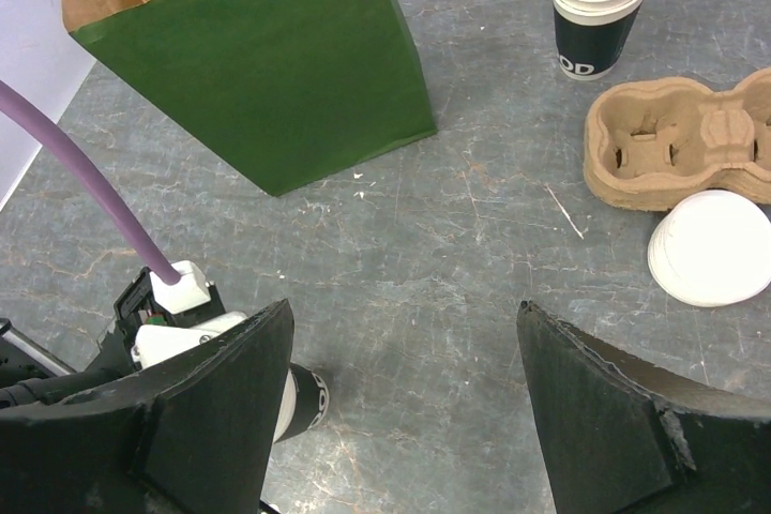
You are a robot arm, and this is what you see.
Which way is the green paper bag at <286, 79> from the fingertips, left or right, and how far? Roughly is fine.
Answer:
Left by 10 cm.
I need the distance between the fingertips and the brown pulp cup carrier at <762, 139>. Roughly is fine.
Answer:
Roughly 41 cm.
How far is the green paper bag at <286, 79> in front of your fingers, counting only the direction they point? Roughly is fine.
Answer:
Roughly 28 cm.
